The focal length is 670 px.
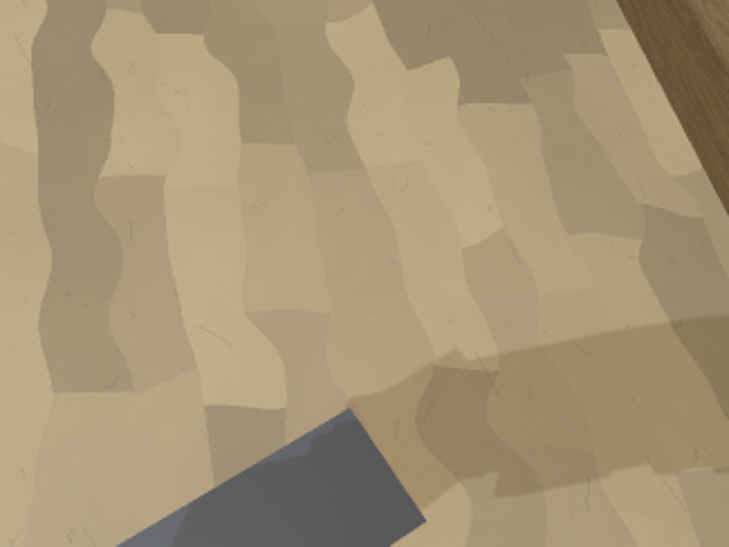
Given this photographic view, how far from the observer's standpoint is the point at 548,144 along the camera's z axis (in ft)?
0.90

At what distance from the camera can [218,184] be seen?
0.766 feet

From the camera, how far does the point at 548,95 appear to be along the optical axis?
288 mm

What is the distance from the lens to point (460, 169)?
26.1 centimetres

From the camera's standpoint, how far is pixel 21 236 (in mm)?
206

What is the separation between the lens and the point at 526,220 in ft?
0.84

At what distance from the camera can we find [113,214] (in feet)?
0.72

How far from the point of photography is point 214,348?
0.20 m

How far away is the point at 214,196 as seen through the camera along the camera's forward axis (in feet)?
0.76
